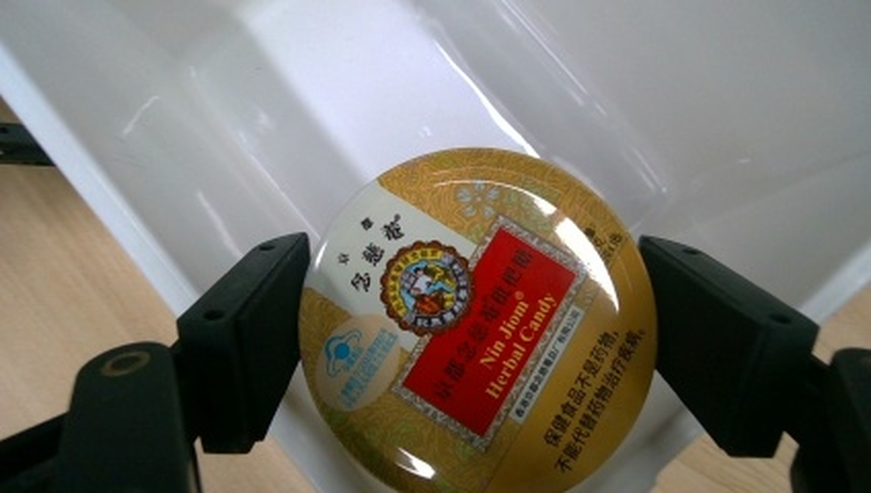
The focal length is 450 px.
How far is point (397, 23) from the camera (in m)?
0.227
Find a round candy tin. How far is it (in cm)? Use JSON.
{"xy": [479, 315], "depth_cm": 7.8}
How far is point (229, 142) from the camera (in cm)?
22.4
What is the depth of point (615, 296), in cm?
7.8
